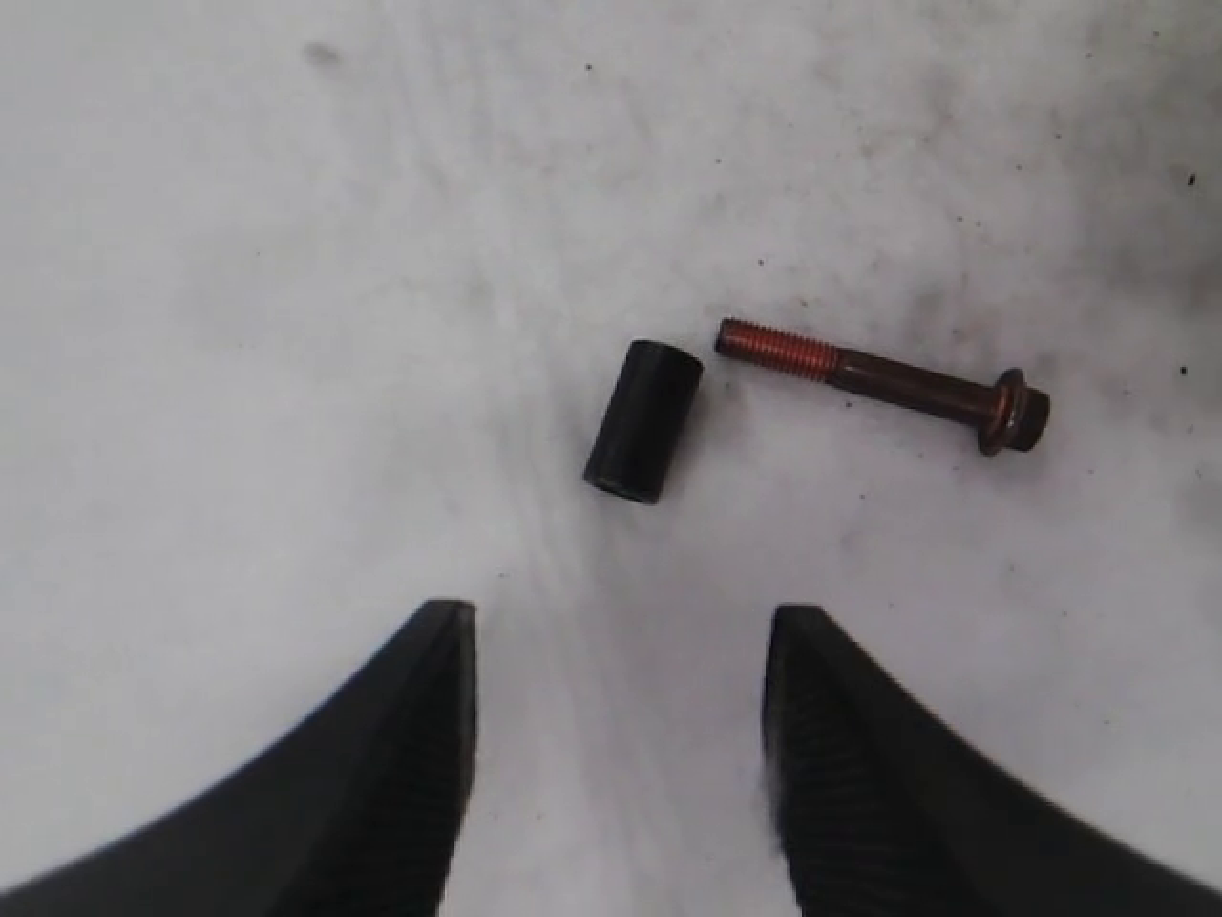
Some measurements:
Looking at the short black sleeve seen at 644,423, how wide is it?
About 17 millimetres.
Give an estimate of the distance between the bolt seen at 879,383 and the short black sleeve seen at 644,423.
About 54 millimetres.
The bolt seen at 879,383 is how far from the camera?
About 211 millimetres.
I'd like the distance from the camera to the short black sleeve seen at 644,423.
About 202 millimetres.
